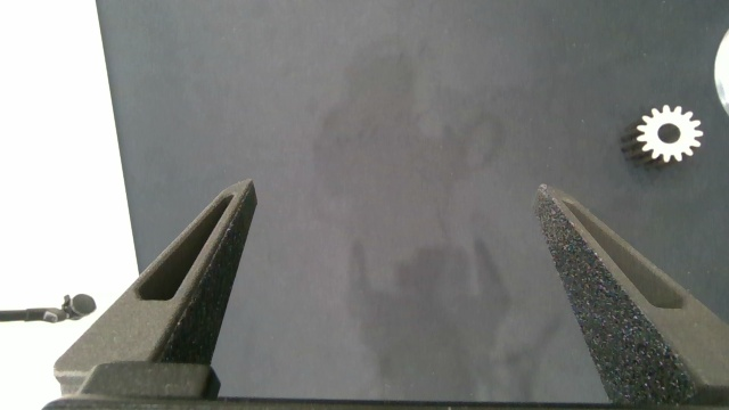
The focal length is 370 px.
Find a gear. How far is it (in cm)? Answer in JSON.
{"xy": [666, 117], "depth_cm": 26.9}
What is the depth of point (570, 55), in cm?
30.9
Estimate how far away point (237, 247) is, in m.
0.109
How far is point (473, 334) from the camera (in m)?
0.302
